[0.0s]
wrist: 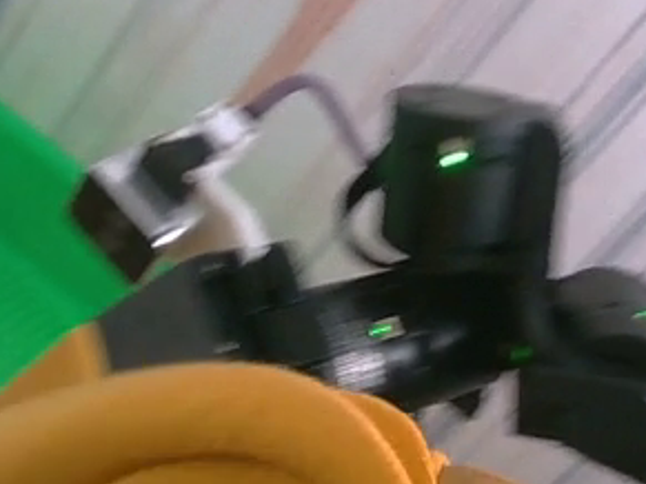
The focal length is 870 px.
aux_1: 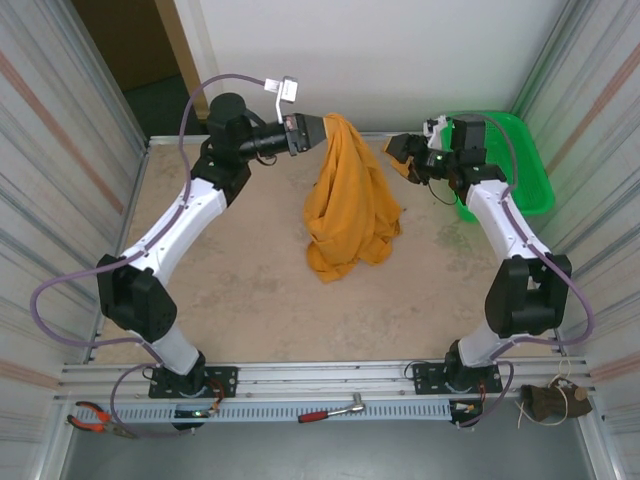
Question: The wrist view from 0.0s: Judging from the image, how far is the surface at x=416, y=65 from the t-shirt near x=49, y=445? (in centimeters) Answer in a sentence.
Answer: The distance separating the surface at x=416, y=65 and the t-shirt near x=49, y=445 is roughly 60.8 centimeters.

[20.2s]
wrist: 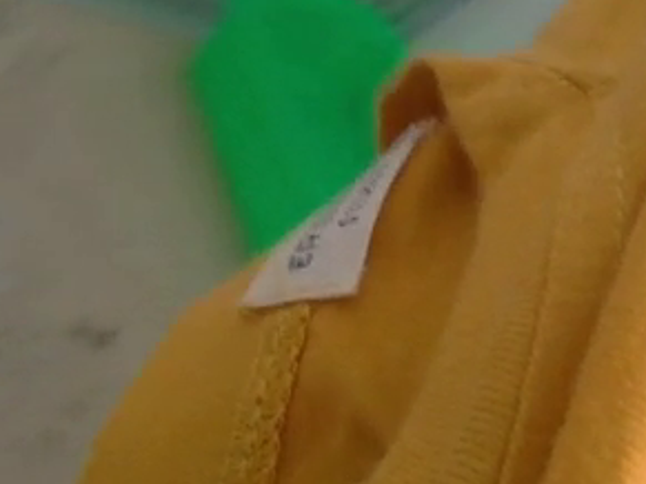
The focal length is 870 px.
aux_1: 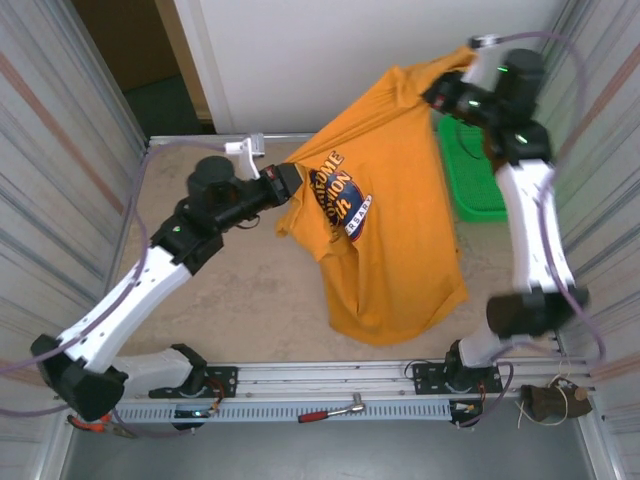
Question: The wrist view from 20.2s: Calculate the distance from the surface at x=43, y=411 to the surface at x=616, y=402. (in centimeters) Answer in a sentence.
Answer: The distance of the surface at x=43, y=411 from the surface at x=616, y=402 is about 47.8 centimeters.

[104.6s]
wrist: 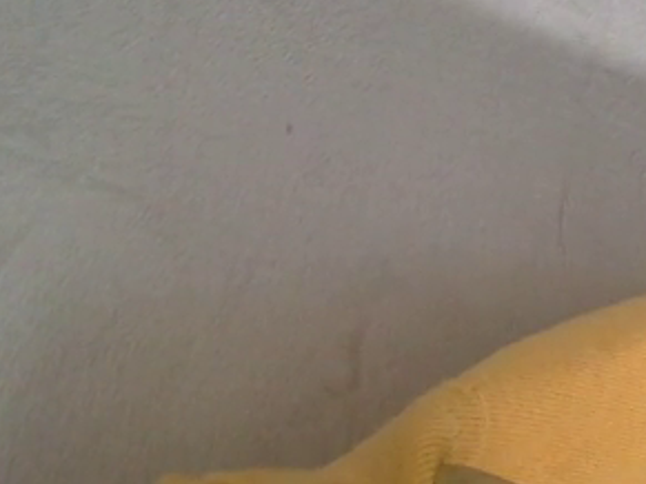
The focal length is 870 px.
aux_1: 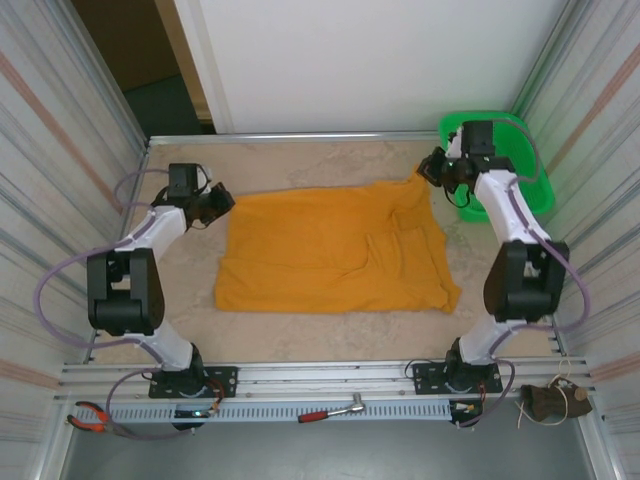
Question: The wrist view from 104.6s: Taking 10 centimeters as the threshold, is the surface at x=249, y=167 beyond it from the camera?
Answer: yes

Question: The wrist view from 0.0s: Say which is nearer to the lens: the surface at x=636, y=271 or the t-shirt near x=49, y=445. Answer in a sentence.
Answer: Of the surface at x=636, y=271 and the t-shirt near x=49, y=445, the one in front from the camera's view is the t-shirt near x=49, y=445.

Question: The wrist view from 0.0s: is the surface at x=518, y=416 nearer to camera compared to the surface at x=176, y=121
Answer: yes

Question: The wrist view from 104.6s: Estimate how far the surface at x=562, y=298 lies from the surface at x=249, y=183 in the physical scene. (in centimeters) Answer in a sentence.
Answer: A string stretched from the surface at x=249, y=183 to the surface at x=562, y=298 would measure 10.0 centimeters.

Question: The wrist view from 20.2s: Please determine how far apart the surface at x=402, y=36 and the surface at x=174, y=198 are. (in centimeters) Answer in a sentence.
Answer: The Euclidean distance from the surface at x=402, y=36 to the surface at x=174, y=198 measures 34.3 centimeters.

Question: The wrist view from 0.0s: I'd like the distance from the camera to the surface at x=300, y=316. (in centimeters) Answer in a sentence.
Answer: The surface at x=300, y=316 has a depth from the camera of 28.4 centimeters.

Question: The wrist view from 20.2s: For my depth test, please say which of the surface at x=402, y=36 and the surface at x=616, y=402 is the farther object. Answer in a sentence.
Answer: Between the surface at x=616, y=402 and the surface at x=402, y=36, the one that lies farther from the camera is the surface at x=402, y=36.

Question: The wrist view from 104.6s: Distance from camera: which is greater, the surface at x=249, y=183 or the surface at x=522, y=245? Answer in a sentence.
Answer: Between the surface at x=522, y=245 and the surface at x=249, y=183, the one that lies farther from the camera is the surface at x=522, y=245.

